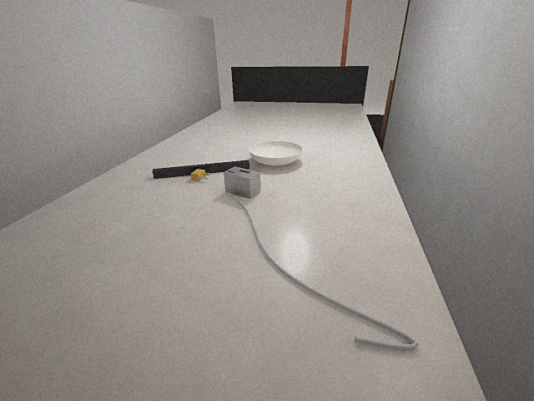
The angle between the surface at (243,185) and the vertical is 0 degrees.
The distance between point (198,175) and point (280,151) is 0.281 m.
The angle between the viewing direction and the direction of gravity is 62 degrees.
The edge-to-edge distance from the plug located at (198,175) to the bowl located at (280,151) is 0.128 m.
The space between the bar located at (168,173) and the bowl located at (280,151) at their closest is 0.014 m.
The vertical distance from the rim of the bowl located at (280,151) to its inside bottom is 0.036 m.
